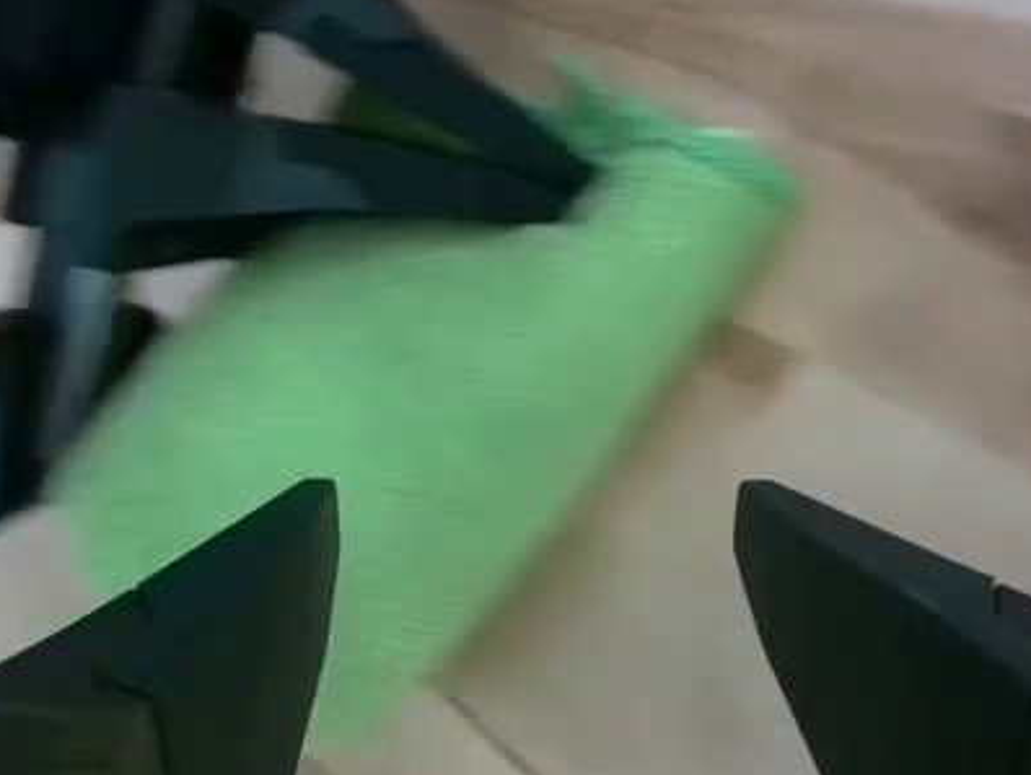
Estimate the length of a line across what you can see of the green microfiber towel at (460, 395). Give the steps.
Actual size ≈ 6.5 cm
Endpoints: (283, 246), (581, 496)
Size in the image = √((581 − 283)² + (496 − 246)²) = 389 px
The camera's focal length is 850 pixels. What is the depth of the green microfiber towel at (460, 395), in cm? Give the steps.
Depth = focal length × actual size / size in the image = 850 × 6.5 / 389 = 14.2 cm
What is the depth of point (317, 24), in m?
0.129
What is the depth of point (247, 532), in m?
0.089
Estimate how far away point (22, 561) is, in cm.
24.1
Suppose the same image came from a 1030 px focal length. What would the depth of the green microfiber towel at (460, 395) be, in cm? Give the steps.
Depth = focal length × actual size / size in the image = 1030 × 6.5 / 389 = 17.2 cm
